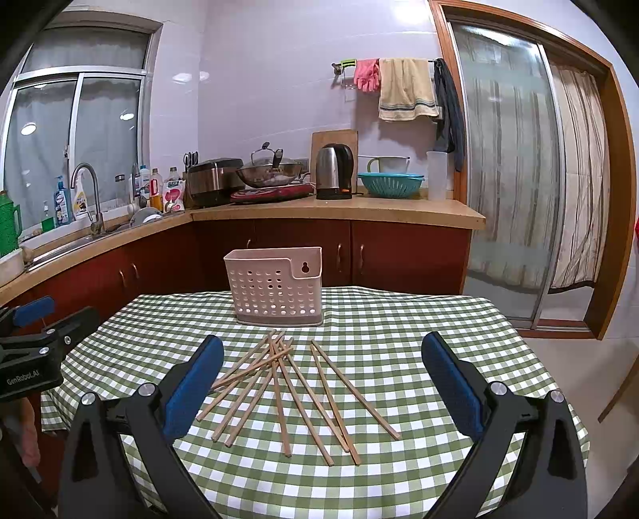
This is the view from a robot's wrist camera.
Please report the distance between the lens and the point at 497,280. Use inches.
51.8 inches
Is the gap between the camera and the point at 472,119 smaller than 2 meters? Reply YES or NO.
YES
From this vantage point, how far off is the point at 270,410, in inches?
11.2 inches
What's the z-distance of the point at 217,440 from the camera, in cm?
22.9 centimeters
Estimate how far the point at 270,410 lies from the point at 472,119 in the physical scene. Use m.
1.655 meters
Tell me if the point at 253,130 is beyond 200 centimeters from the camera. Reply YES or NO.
NO
